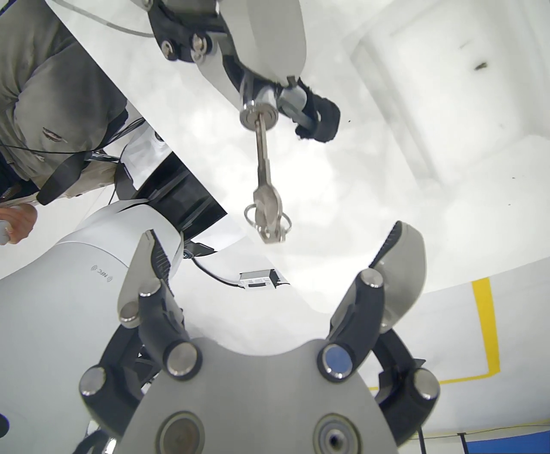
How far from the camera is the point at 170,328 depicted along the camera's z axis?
69 mm

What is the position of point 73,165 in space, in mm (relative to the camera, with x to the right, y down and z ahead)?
(-516, -146, 523)

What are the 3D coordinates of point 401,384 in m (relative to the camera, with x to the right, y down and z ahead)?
(0.045, 0.055, 0.064)

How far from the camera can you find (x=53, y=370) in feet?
0.735

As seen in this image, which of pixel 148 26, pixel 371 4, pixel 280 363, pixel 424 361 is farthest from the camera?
pixel 424 361

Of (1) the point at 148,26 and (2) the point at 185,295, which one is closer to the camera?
(1) the point at 148,26

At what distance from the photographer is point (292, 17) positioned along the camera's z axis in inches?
3.69

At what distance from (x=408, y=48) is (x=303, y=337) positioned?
2.183 metres

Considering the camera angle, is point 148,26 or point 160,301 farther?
point 148,26

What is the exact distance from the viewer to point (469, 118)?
26.9 centimetres

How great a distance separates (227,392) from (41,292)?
0.386 metres

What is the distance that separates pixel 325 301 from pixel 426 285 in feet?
0.831

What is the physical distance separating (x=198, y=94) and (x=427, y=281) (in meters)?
0.627

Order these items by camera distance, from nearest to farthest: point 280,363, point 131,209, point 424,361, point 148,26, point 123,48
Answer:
point 280,363, point 148,26, point 123,48, point 131,209, point 424,361

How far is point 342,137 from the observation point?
34.1 centimetres

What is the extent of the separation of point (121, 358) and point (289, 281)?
521 mm

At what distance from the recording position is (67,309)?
28.1cm

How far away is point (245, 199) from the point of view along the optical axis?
45.0cm

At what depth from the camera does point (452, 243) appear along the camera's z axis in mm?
397

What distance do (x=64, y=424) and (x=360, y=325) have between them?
356mm

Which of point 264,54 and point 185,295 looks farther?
point 185,295

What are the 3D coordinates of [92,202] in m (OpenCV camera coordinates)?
(-1.283, -0.129, 1.461)

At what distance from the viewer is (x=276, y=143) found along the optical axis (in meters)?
0.371
